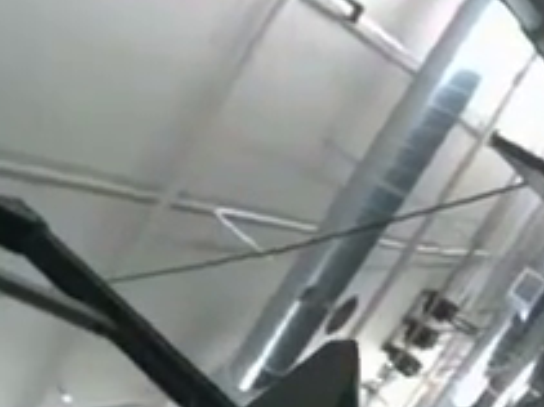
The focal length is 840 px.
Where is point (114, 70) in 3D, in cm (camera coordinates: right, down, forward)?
(-44.6, -38.5, 253.3)

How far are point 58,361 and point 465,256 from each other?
7.607 ft

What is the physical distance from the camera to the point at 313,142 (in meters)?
3.30

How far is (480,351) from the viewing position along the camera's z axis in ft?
14.71

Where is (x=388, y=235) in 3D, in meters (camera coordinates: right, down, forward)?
(0.553, 0.151, 3.884)

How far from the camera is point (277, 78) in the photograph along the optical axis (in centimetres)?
296.6

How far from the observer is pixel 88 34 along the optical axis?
2415 millimetres

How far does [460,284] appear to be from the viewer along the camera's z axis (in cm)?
453.7

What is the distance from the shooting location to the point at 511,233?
4.51 m

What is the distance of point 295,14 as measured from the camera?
2856mm

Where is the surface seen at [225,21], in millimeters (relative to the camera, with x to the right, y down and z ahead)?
(-134, -570, 2692)

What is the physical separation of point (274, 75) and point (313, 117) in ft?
1.05

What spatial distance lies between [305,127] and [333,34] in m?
0.38

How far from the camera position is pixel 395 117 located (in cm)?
339.5

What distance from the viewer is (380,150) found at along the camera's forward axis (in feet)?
11.16
